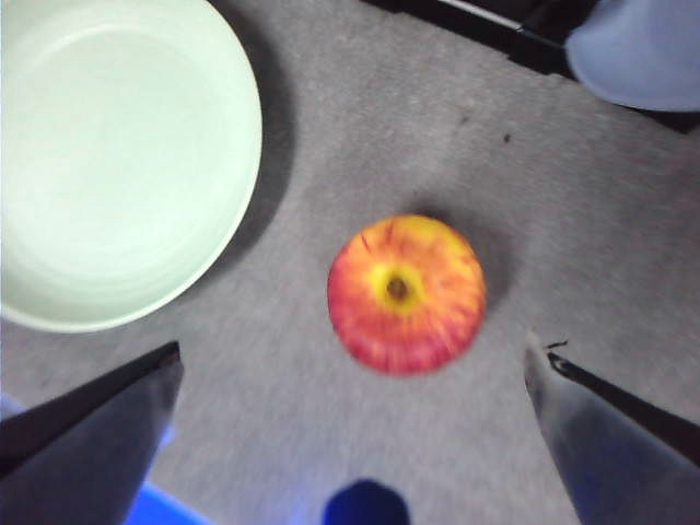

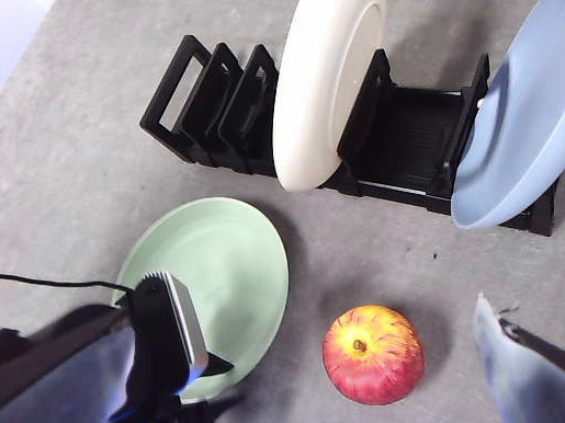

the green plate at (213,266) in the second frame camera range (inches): 20.2
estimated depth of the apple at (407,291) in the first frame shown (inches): 8.1
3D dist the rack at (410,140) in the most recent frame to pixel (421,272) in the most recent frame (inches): 5.1
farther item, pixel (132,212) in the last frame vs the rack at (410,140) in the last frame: pixel (132,212) in the last frame
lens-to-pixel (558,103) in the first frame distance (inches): 10.3
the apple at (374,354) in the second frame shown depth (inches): 13.4
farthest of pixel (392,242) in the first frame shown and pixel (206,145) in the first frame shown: pixel (206,145) in the first frame shown
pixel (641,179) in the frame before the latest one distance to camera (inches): 10.0
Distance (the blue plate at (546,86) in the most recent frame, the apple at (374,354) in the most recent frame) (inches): 9.2
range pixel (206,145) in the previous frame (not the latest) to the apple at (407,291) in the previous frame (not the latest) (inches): 5.8
